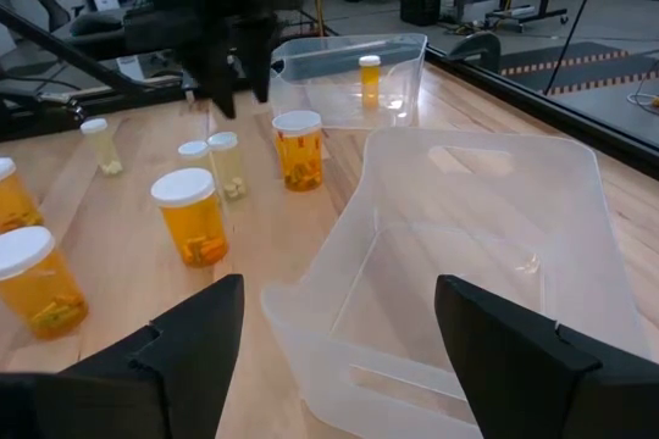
1. Suppose a camera move to centre the white cap at (x=15, y=250) is too small. Which side of centre will the white cap at (x=15, y=250) still be on, right or left? Answer in JSON.
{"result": "left"}
2. Would the test x > width / 2 evaluate to true for the white cap at (x=15, y=250)? Answer in JSON.
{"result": "no"}
